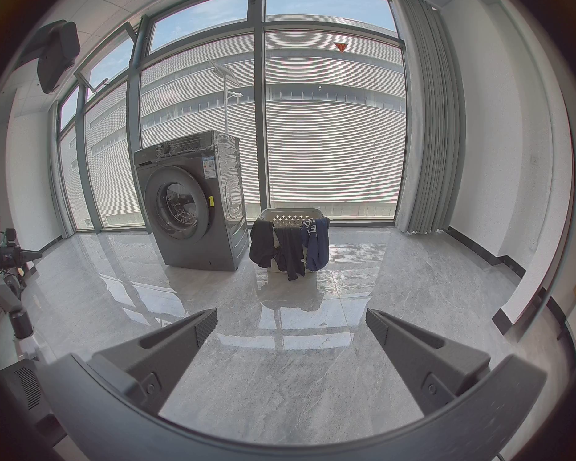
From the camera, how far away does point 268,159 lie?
1.44m

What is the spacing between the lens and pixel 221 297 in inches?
31.65

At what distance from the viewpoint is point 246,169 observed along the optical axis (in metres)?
1.45

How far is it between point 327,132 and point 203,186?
120.2 cm

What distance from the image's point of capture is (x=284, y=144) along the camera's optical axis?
1.39 metres

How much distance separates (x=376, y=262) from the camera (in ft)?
3.44

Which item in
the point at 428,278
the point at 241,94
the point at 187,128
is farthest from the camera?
the point at 187,128

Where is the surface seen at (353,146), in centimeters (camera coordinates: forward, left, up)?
(137.4, -62.8, 81.2)

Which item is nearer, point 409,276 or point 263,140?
point 409,276

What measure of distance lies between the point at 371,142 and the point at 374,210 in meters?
0.73

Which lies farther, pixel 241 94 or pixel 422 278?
pixel 241 94

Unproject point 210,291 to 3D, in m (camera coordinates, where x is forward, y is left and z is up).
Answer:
(0.838, 0.449, -0.356)

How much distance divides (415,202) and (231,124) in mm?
1882

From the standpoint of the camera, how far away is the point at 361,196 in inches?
62.46

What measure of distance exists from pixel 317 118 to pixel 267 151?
0.56 m

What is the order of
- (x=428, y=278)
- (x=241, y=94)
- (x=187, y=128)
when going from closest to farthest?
(x=428, y=278)
(x=241, y=94)
(x=187, y=128)

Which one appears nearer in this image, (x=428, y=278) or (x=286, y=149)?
(x=428, y=278)

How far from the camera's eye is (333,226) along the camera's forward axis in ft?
5.34

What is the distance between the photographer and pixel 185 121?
1.23 m

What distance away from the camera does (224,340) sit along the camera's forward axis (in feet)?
1.89

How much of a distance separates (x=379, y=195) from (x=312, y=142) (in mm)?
899

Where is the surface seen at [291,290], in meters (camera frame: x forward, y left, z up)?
(0.861, -0.020, -0.334)

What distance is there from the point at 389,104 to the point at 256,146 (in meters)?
1.41
